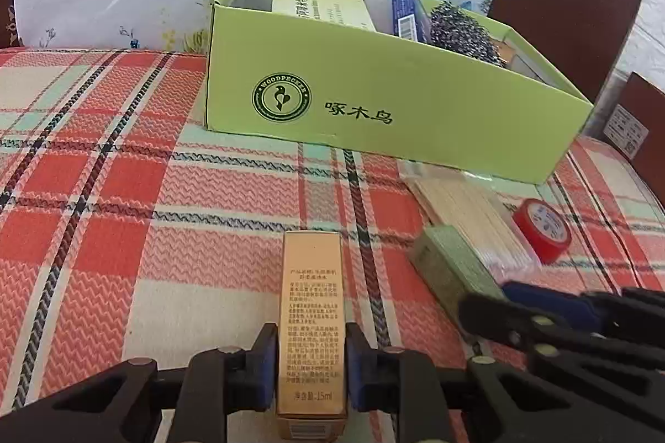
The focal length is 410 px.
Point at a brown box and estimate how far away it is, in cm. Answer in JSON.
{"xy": [311, 394], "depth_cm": 11.6}
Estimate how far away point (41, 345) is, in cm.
14.1
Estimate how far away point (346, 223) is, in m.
0.228
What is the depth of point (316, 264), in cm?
15.2
